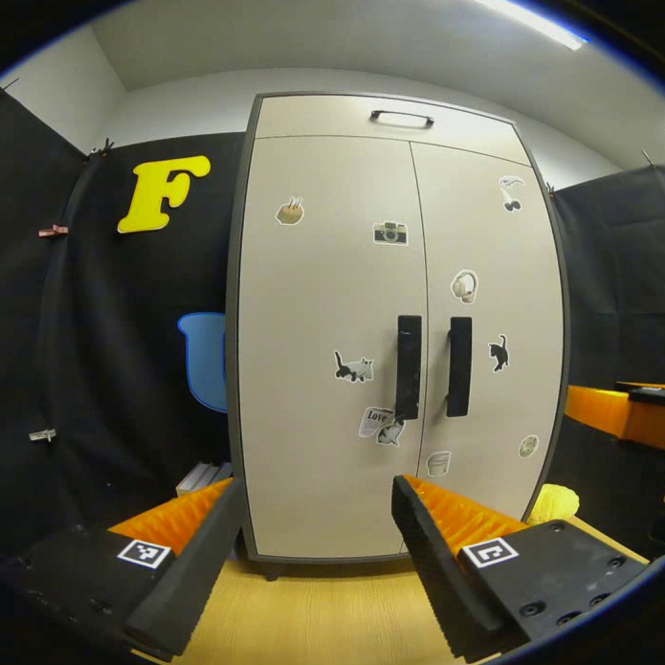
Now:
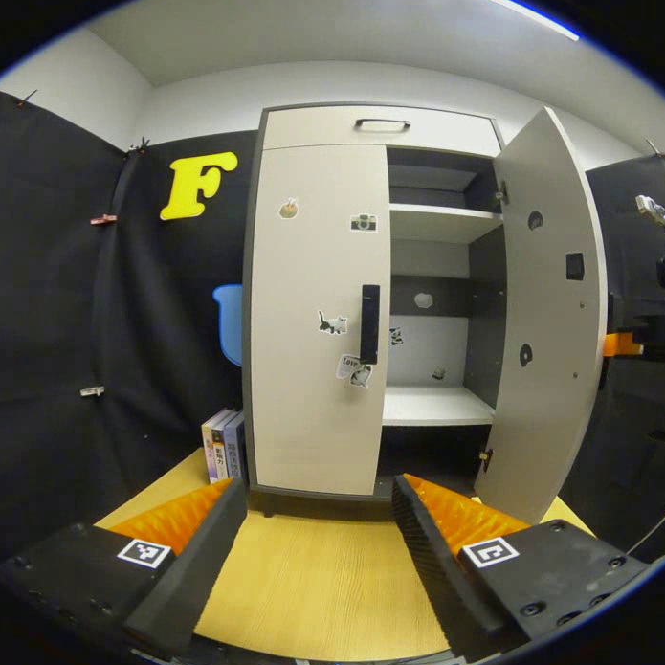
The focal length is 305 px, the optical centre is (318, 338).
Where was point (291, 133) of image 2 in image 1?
[293, 121]
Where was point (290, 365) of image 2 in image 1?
[296, 422]
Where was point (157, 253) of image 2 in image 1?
[112, 272]
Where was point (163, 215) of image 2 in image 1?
[121, 228]
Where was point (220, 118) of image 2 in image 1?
[195, 121]
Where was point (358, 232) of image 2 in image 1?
[383, 244]
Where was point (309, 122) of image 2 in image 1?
[315, 110]
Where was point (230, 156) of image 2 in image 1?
[202, 160]
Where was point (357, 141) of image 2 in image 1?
[374, 134]
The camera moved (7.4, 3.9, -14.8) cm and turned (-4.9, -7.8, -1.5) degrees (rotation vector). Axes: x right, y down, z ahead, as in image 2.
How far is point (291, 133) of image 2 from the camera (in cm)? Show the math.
In image 1: (293, 121)
Lens distortion: too large to triangulate
Estimated depth ≈ 50.8 cm
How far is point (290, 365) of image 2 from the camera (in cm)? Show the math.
In image 1: (296, 422)
Lens distortion: too large to triangulate
Estimated depth ≈ 56.0 cm
